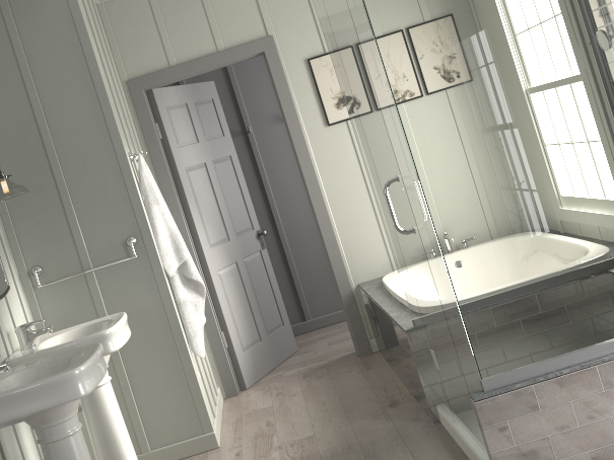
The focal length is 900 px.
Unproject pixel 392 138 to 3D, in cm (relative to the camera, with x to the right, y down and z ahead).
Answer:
(31, -34, 330)

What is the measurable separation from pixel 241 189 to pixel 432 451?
3010mm

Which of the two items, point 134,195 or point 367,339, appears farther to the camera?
point 367,339

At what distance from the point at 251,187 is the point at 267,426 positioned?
256 centimetres

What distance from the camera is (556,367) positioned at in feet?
10.2

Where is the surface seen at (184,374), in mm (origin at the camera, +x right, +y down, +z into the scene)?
(-675, 791, 4918)

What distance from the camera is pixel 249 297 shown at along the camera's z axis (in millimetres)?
6305

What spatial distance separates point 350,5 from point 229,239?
3.21 m

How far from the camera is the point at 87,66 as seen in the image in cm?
476

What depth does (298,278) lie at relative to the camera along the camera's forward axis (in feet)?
23.9

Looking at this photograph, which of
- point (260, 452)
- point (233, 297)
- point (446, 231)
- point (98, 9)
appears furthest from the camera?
point (233, 297)

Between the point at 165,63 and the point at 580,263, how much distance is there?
346cm

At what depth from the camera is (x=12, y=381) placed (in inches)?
144

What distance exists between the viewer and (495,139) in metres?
3.07

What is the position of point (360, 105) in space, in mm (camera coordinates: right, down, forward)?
(225, -524, 3785)

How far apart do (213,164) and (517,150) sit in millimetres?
3506

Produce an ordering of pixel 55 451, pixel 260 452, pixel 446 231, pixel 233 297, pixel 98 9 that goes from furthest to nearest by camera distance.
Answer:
pixel 233 297 → pixel 98 9 → pixel 260 452 → pixel 55 451 → pixel 446 231

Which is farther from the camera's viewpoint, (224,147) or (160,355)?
(224,147)

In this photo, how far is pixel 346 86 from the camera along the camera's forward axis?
4.01 meters

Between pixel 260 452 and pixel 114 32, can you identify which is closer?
pixel 260 452

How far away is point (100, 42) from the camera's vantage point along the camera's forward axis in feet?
17.3

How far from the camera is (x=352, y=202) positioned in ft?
19.5

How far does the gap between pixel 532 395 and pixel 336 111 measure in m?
3.14
